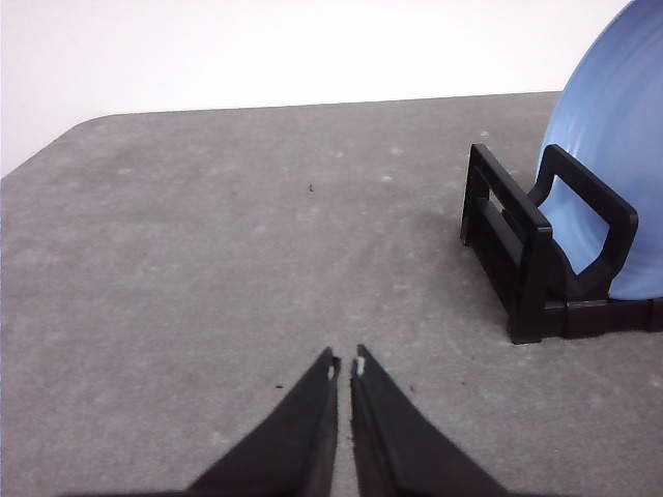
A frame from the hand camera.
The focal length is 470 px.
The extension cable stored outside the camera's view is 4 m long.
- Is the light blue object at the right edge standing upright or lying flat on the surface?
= It is standing upright, at a slight tilt.
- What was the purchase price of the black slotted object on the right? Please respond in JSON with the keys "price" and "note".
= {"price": null, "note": "The price cannot be determined from the photo."}
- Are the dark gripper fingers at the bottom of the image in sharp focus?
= No, the gripper fingers appear blurred.
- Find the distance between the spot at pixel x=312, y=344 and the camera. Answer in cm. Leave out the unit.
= 28.8
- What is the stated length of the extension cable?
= 4 m
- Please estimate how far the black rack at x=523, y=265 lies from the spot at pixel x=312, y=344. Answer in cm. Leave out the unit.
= 13.1
